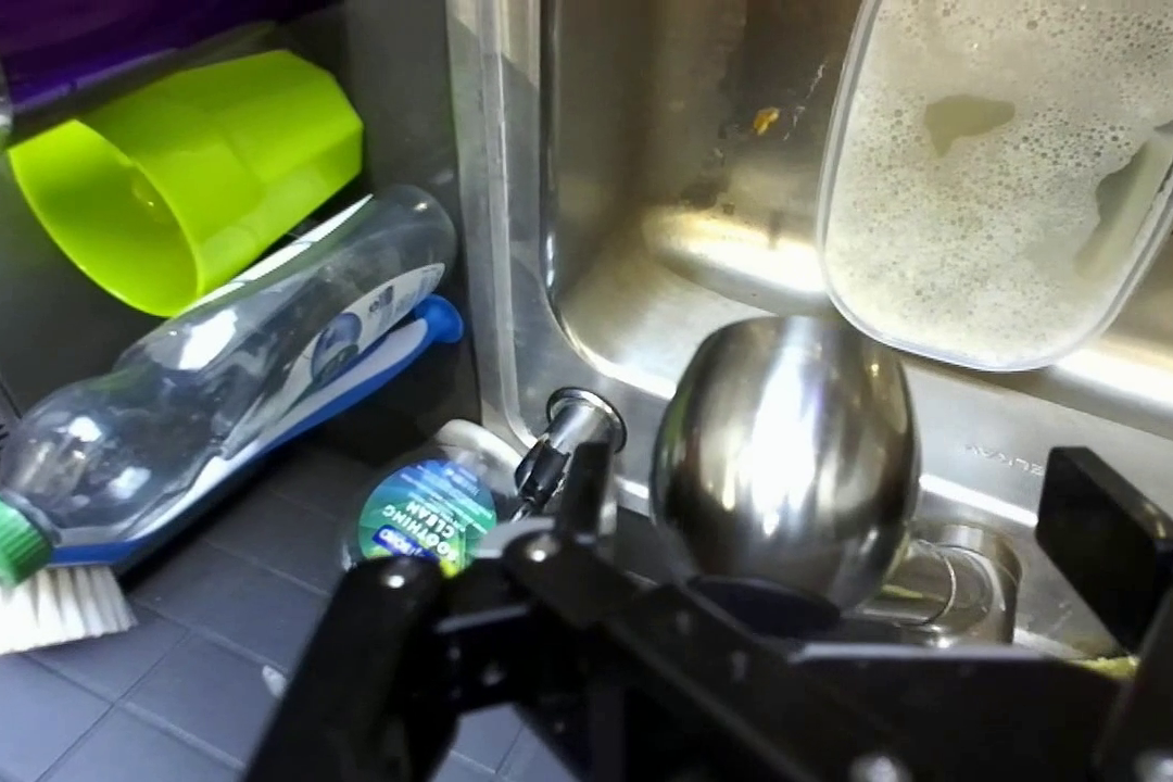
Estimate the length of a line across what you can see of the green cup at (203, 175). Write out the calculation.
True size ≈ 13.7 cm
Edges: (58, 248), (349, 103)
Apparent size = √((349 - 58)² + (248 - 103)²) = 325 px
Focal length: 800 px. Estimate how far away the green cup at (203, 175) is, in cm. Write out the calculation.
Depth = focal length × true size / apparent size = 800 × 13.7 / 325 = 33.7 cm
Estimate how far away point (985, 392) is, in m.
0.425
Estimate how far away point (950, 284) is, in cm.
39.6
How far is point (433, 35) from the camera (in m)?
0.342
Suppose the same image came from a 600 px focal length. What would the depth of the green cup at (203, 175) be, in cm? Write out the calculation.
Depth = focal length × true size / apparent size = 600 × 13.7 / 325 = 25.3 cm
